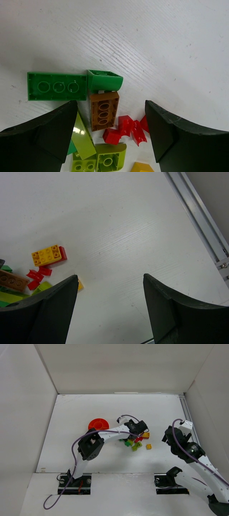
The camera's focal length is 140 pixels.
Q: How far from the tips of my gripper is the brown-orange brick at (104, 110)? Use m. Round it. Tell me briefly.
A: About 0.02 meters from the brown-orange brick at (104, 110).
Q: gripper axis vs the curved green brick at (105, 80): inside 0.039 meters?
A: Yes.
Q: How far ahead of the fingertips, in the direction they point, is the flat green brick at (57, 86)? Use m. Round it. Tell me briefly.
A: I'd say 0.02 meters.
